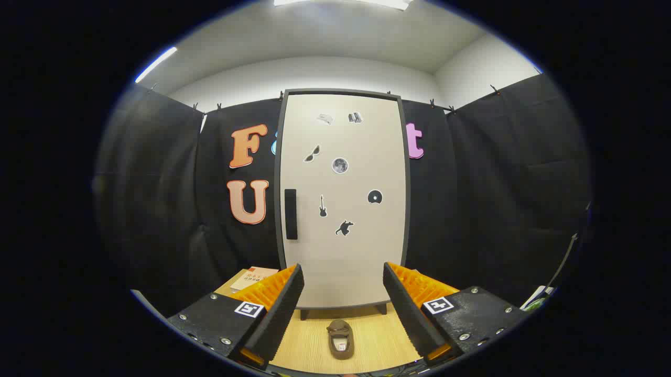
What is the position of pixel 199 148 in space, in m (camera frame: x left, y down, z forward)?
(1.002, -0.381, 0.871)

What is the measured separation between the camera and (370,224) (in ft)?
1.428

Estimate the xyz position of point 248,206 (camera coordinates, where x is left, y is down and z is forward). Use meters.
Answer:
(0.547, 0.072, 0.925)

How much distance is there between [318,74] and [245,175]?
40.42 inches

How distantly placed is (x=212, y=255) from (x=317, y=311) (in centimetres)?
89.4

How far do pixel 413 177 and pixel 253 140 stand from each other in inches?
41.26

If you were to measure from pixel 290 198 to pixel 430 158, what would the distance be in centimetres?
103.2

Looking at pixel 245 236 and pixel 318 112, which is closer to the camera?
pixel 318 112

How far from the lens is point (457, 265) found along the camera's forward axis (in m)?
0.854

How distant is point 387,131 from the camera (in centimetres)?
43.4

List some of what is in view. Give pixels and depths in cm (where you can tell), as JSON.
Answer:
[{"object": "shoe cabinet", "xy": [343, 199], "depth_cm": 42.7}, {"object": "cabinet door", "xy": [361, 251], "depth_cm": 43.5}, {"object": "dark vertical handle", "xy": [291, 213], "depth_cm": 39.3}, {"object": "book", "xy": [253, 277], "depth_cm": 59.9}, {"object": "wooden worktop", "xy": [378, 341]}]

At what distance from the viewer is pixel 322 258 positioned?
0.423 m

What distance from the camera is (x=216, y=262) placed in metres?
0.895

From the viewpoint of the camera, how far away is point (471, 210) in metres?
0.829

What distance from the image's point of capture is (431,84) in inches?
42.04

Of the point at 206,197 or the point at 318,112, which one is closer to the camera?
the point at 318,112

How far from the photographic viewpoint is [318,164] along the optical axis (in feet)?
1.371
